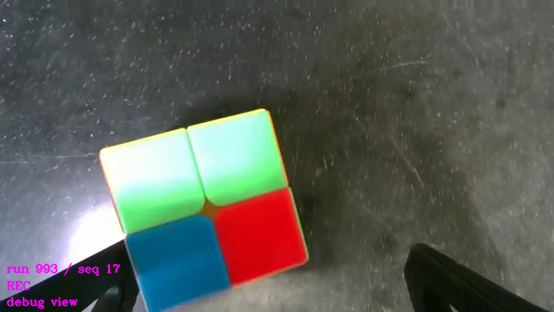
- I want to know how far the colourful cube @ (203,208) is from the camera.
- ~8.8 cm
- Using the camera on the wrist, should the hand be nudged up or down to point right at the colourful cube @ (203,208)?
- Up
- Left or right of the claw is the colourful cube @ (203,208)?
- Left
